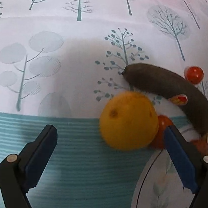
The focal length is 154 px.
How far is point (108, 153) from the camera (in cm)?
14.8
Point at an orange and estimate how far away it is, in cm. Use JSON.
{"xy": [128, 121], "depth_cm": 11.7}
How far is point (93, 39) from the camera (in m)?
0.193
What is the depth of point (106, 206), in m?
0.126
